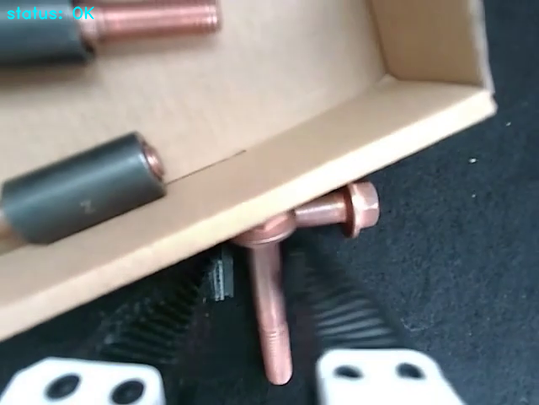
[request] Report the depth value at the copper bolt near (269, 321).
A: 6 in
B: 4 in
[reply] B
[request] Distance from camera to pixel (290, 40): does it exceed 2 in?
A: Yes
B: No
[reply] A
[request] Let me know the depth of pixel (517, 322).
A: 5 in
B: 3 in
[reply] A
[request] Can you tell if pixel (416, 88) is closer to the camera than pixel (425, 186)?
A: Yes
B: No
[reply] A
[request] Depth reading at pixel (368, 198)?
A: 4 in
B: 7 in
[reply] A
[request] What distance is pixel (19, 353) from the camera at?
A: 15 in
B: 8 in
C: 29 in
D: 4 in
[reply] D
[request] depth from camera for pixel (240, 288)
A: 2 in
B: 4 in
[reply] B
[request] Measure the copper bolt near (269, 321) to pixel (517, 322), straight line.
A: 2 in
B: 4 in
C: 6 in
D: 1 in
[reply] B
